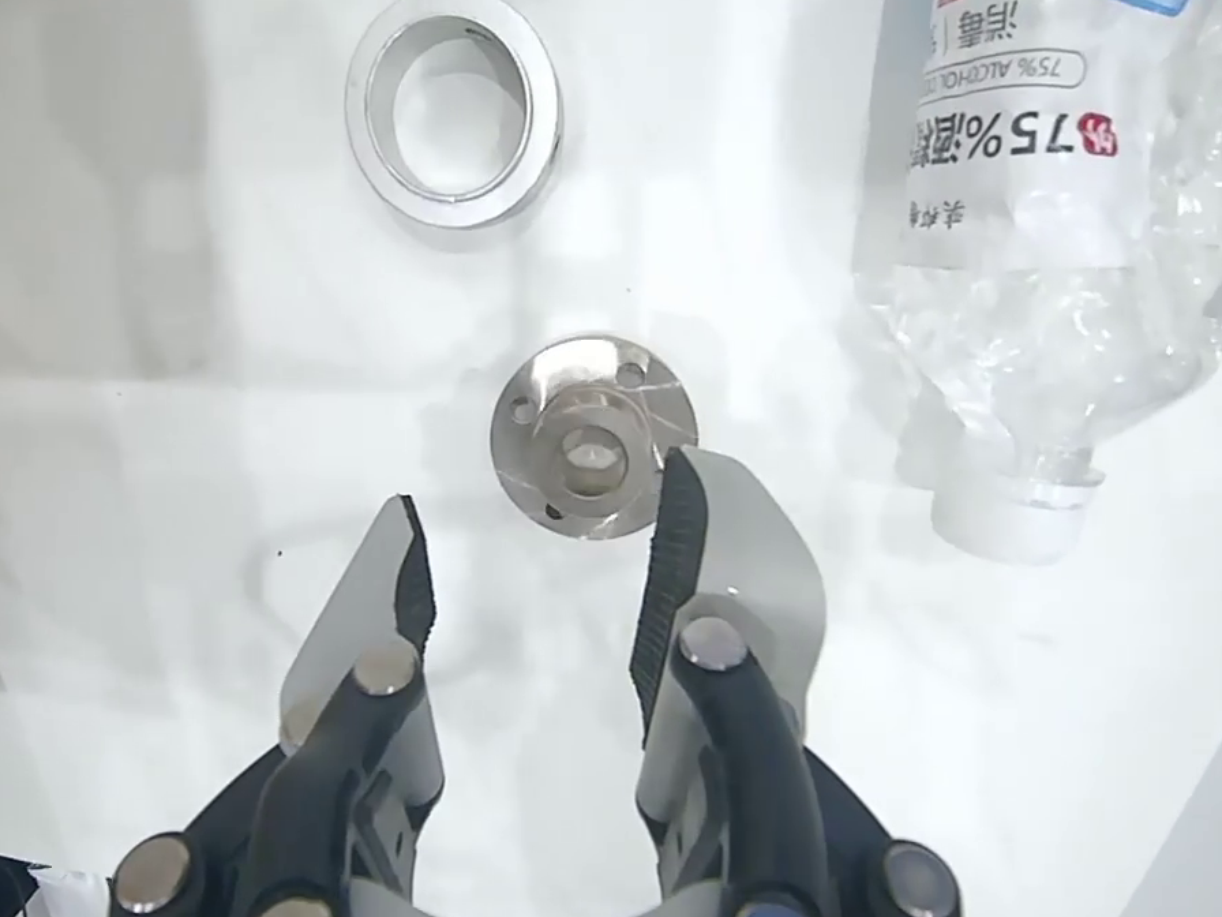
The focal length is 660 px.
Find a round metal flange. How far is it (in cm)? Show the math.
Position in the image: (584, 427)
Endpoints: (540, 522), (639, 345)
Size in the image = √((639 − 540)² + (522 − 345)²) = 203 px
True size ≈ 5.5 cm
Distance = focal length × true size / size in the image = 660 × 5.5 / 203 = 17.9 cm
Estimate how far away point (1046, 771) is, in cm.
20.7
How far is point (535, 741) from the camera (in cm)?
22.6
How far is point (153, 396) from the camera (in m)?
0.19
